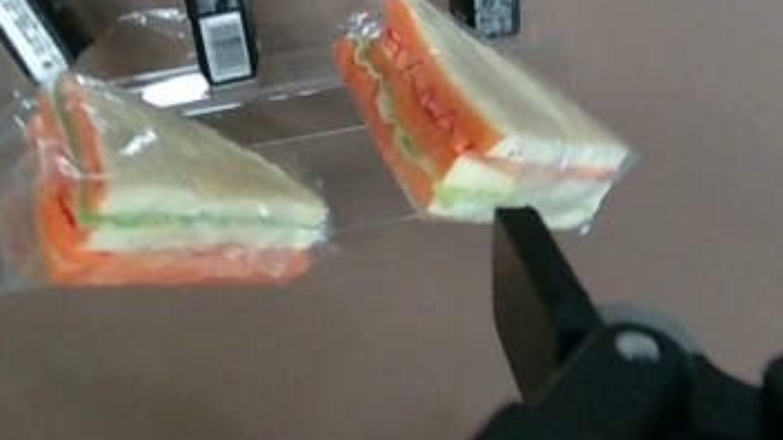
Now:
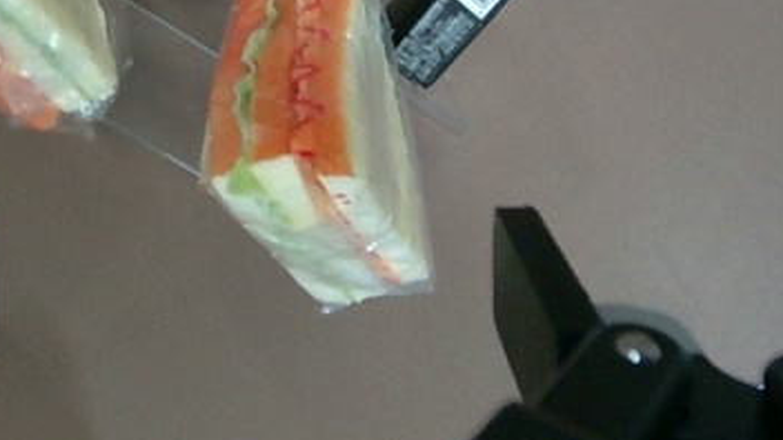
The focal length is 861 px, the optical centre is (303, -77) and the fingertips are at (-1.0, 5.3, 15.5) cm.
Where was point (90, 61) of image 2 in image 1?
[294, 203]
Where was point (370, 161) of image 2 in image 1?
[511, 116]
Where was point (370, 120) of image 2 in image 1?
[491, 90]
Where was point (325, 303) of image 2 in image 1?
[579, 225]
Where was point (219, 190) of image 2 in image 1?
[437, 213]
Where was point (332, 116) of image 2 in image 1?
[464, 111]
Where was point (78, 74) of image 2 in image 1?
[295, 217]
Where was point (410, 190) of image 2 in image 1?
[561, 107]
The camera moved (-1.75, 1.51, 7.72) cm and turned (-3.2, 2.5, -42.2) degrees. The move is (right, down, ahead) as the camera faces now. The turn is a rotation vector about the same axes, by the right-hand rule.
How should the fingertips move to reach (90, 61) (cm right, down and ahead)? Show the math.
Match in image 1: (294, 203)
Lens distortion: small
Corrected for the turn = (294, 203) rotated by (3.2, -2.5, 42.2) degrees = (93, 66)
Shift in y = 66 - 61 = 5 px, too small to triangulate
Depth: about 31.6 cm
Right of the camera = (x - centre x) * depth / focal length = (90 - 303) * 31.6 / 861 = -7.8 cm
Down from the camera = (y - centre y) * depth / focal length = (61 - (-77)) * 31.6 / 861 = 5.1 cm
From the fingertips = (right, down, depth) - fingertips = (-7.8, 5.1, 31.6) - (-1.0, 5.3, 15.5) = (-6.8, -0.2, 16.1) cm
Between the fingers? no
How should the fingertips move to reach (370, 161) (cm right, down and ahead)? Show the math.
Match in image 1: (511, 116)
Lens distortion: small
Corrected for the turn = (511, 116) rotated by (3.2, -2.5, 42.2) degrees = (310, 144)
Shift in x = 310 - 370 = -60 px
Pixels from centre = 310 - 303 = 7 px
Depth = (focal length * move right - pixels from centre * move ahead) / shift = (861 * (-1.75) - 7 * 7.72) / (-60) = (-1506.75 - 54.04) / (-60) = -1560.79 / (-60) = 26.0 cm
Right of the camera = (x - centre x) * depth / focal length = (370 - 303) * 26.0 / 861 = 2.0 cm
Down from the camera = (y - centre y) * depth / focal length = (161 - (-77)) * 26.0 / 861 = 7.2 cm
From the fingertips = (right, down, depth) - fingertips = (2.0, 7.2, 26.0) - (-1.0, 5.3, 15.5) = (3.0, 1.9, 10.5) cm
Between the fingers? no
